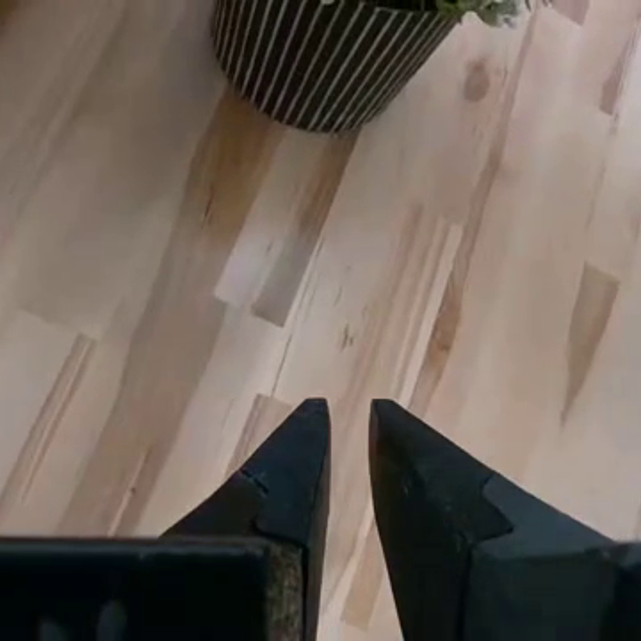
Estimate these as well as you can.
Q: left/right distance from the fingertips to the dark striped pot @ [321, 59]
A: 2 mm left
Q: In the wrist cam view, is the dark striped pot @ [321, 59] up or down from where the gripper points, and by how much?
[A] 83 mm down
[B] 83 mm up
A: [B] 83 mm up
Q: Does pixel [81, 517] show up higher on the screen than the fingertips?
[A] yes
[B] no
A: [B] no
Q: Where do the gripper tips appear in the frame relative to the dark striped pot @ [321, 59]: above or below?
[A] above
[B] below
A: [B] below
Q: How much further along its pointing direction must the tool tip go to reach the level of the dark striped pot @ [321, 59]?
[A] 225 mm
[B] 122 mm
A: [A] 225 mm
